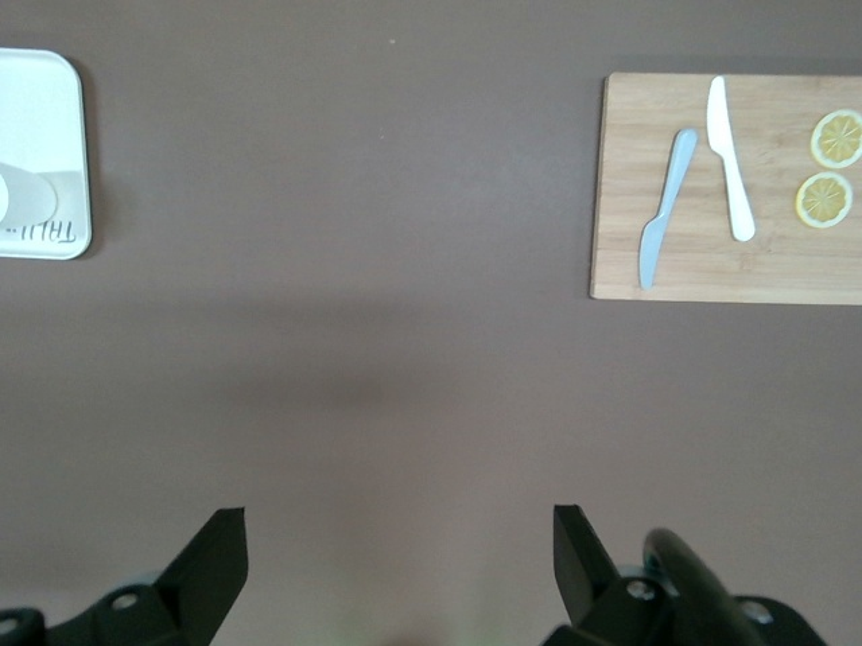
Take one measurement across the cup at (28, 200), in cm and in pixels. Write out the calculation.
Real size: about 5.7 cm
Edge pixels: (28, 171), (28, 225)
Size in pixels = 225 - 171 = 54 px
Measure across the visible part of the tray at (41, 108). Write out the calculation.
Real size: about 22.3 cm
Edge pixels: (46, 50), (46, 259)
Size in pixels = 259 - 50 = 209 px
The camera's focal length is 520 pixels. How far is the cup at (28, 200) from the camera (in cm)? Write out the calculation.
Depth = focal length * real size / size in pixels = 520 * 5.7 / 54 = 54.9 cm
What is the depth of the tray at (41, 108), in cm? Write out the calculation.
Depth = focal length * real size / size in pixels = 520 * 22.3 / 209 = 55.5 cm
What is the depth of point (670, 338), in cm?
60.3
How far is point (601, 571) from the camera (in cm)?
11.4
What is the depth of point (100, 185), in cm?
58.3
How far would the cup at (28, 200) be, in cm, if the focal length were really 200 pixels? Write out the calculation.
Depth = focal length * real size / size in pixels = 200 * 5.7 / 54 = 21.1 cm
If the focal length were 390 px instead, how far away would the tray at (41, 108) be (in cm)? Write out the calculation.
Depth = focal length * real size / size in pixels = 390 * 22.3 / 209 = 41.6 cm
